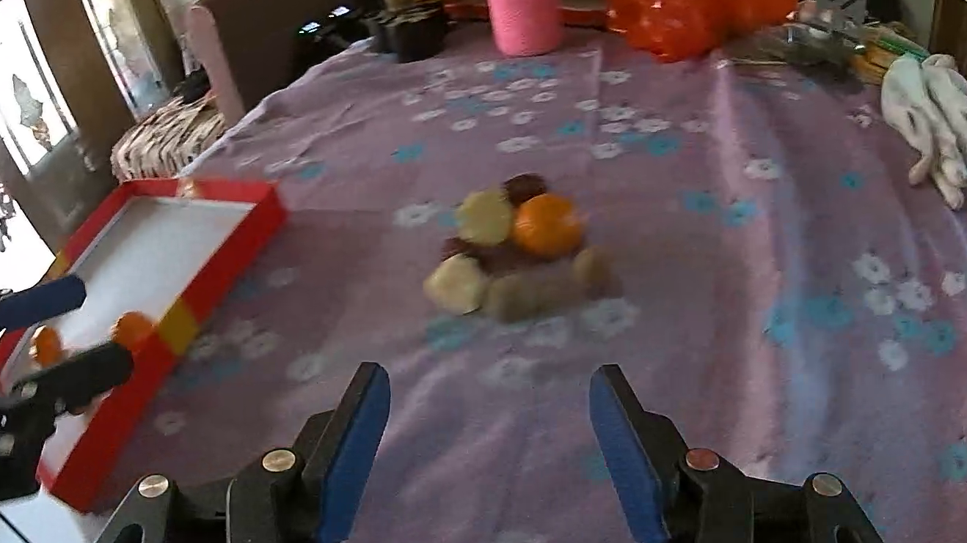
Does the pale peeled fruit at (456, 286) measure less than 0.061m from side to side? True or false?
True
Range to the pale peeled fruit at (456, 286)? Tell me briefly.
About 0.214m.
